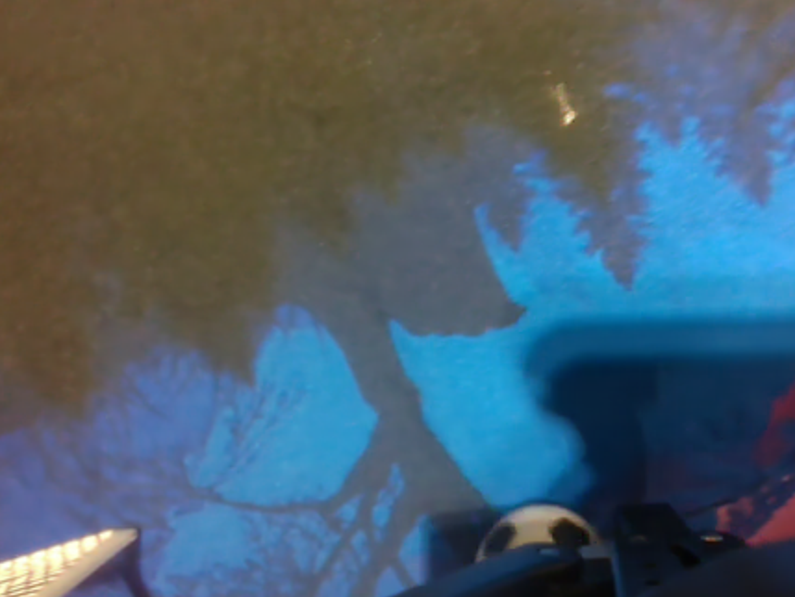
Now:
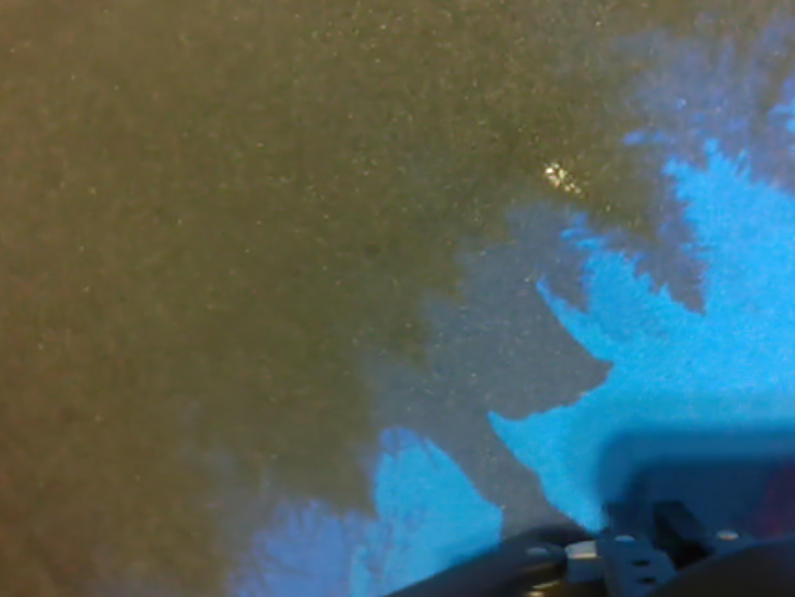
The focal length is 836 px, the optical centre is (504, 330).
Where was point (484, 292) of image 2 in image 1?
[420, 199]
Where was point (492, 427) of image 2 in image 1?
[390, 334]
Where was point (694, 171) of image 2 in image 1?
[664, 144]
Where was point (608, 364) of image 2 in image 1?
[522, 309]
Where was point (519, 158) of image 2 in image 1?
[494, 73]
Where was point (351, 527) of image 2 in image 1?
[224, 388]
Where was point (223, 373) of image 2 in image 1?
[133, 198]
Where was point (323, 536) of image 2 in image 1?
[194, 388]
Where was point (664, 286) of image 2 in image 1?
[599, 250]
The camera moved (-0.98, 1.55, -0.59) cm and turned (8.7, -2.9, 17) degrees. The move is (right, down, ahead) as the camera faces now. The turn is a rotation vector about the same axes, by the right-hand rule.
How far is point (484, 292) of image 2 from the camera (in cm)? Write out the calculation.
In image 1: (420, 199)
Lens distortion: small
Corrected for the turn = (420, 199) rotated by (-8.7, 2.9, -17) degrees = (447, 349)
Disparity in y = 349 - 292 = 57 px
Pixels from centre = 349 - 330 = 19 px
Depth = (focal length × move down - pixels from centre × move ahead) / disparity = (836 × 1.55 - 19 × (-0.59)) / 57 = (1295.8 - (-11.21)) / 57 = 1307.01 / 57 = 22.9 cm
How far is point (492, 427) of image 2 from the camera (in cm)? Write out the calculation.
In image 1: (390, 334)
Lens distortion: small
Corrected for the turn = (390, 334) rotated by (-8.7, 2.9, -17) degrees = (456, 487)
Disparity in y = 487 - 427 = 60 px
Pixels from centre = 487 - 330 = 157 px
Depth = (focal length × move down - pixels from centre × move ahead) / disparity = (836 × 1.55 - 157 × (-0.59)) / 60 = (1295.8 - (-92.63)) / 60 = 1388.43 / 60 = 23.1 cm
